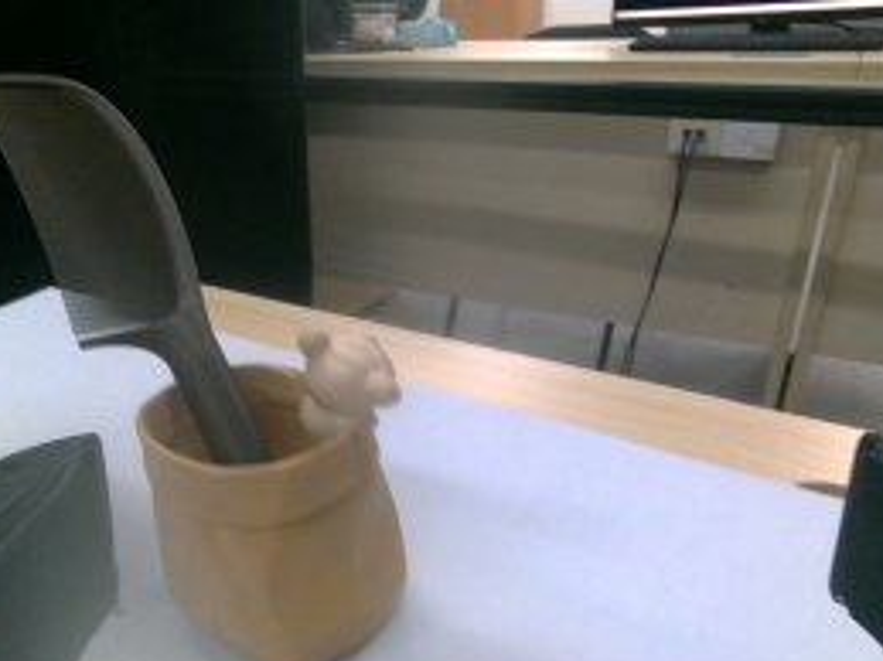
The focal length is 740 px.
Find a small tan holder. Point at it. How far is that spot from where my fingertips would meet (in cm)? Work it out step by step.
Where the fingertips would meet: at (463, 450), depth ≈ 11.2 cm
Small tan holder: at (281, 553), depth ≈ 21.7 cm
Forward = object depth − fingertip depth = 21.7 − 11.2 = 10.5 cm
Right of the fingertips ≈ -4.5 cm
Down from the fingertips ≈ 3.6 cm
Distance = √(forward² + right² + down²) = √(10.5² + (-4.5)² + 3.6²) = 12.0 cm
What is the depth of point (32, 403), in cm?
41.5
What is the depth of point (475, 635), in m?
0.251
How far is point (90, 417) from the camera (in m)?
0.398
